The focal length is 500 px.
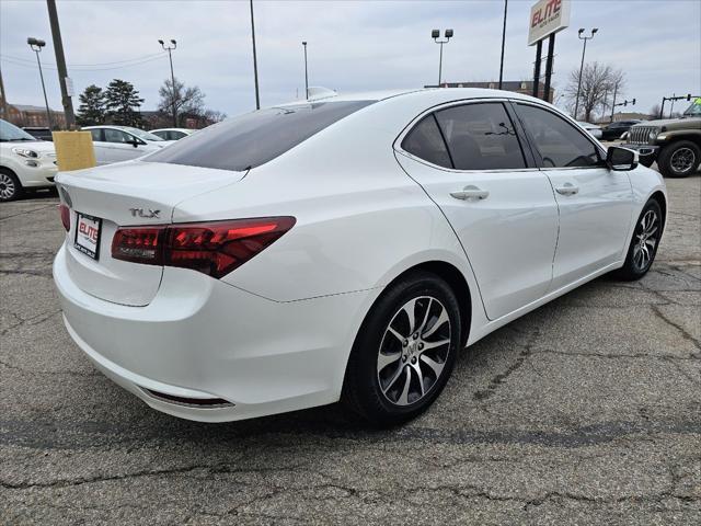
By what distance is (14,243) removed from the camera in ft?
20.5

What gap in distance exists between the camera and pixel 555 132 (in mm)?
3387

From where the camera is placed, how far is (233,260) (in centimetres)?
174

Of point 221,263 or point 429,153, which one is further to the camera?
point 429,153

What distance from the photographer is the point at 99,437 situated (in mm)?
2342

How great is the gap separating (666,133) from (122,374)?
13.9 meters

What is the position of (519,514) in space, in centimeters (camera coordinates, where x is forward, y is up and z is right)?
(185, -94, 63)

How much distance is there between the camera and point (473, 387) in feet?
9.09

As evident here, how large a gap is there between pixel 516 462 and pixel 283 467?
1.00 metres

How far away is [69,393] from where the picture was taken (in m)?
2.73

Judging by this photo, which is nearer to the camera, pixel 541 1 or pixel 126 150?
pixel 126 150

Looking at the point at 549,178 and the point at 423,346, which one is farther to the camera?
the point at 549,178

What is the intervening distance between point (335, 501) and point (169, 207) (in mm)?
1275

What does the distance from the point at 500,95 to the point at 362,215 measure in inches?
62.3

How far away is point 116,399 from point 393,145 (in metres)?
1.97

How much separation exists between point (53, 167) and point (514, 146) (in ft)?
32.1

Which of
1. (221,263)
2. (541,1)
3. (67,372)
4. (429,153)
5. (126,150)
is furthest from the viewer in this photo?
(541,1)

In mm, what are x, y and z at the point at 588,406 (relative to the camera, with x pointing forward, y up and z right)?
(2559, -735, 1225)

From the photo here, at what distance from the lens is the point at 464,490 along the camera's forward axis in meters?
1.98

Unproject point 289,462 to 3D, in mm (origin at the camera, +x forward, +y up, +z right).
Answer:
(2158, -867, -264)

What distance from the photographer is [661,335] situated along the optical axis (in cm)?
338

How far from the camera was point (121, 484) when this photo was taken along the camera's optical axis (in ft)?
6.67

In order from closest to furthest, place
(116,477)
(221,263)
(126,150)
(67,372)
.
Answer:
(221,263) → (116,477) → (67,372) → (126,150)
